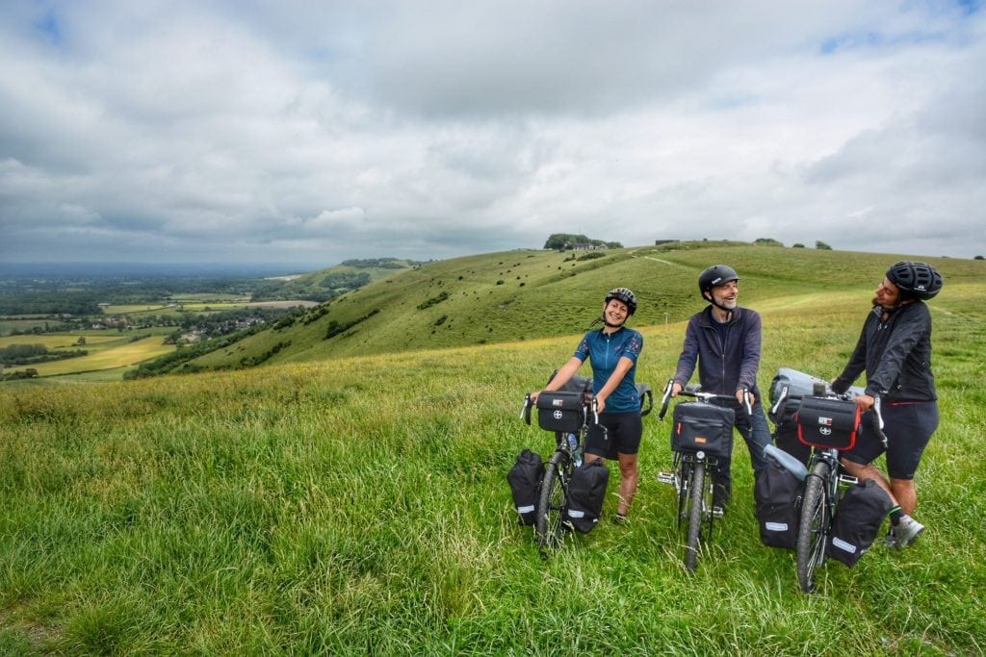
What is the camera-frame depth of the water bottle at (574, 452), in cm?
479.7
